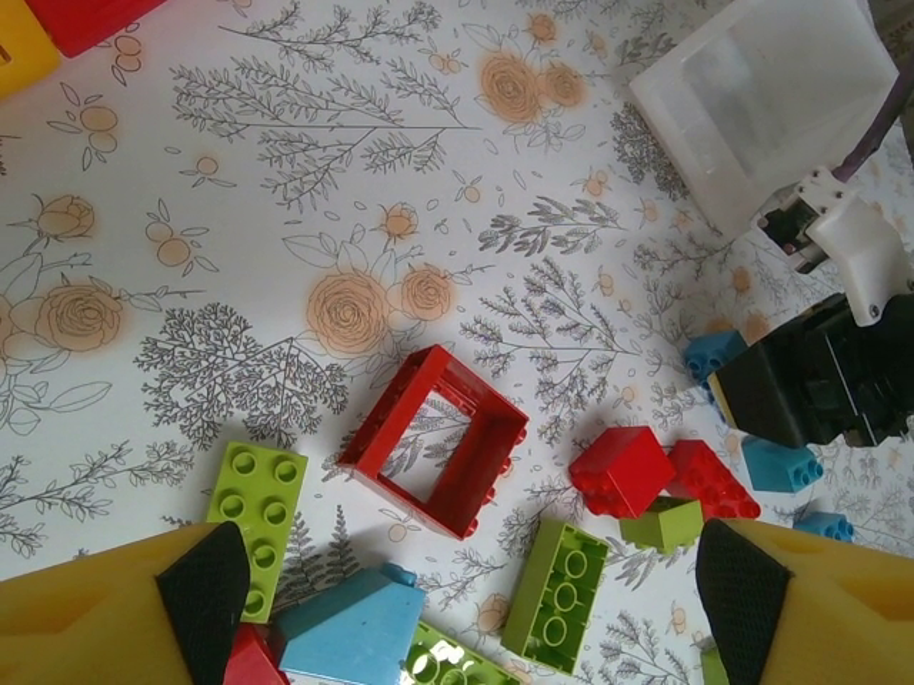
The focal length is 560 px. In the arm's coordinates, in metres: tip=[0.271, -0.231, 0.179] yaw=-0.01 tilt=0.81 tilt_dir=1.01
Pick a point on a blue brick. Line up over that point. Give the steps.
Blue brick: at (779, 470)
Spot straight below the gripper: (295, 502)
Error right in the picture ~ 0.299 m
Error up in the picture ~ 0.007 m
Picture right, in the arm's axes = (cos(yaw), sin(yaw)) = (cos(-0.01), sin(-0.01)) = (1.000, -0.010)
Picture up, in the arm's axes = (-sin(yaw), cos(yaw)) = (0.010, 1.000)
Move = error right * picture right + error up * picture up = 0.299 * (1.000, -0.010) + 0.007 * (0.010, 1.000) = (0.299, 0.004) m
Goal = tip + move = (0.271, -0.231) + (0.299, 0.004) = (0.570, -0.227) m
Distance to move = sqrt(0.299**2 + 0.004**2) = 0.299 m
Lined up before the move (within 0.02 m)? 0.299 >= 0.02, so no
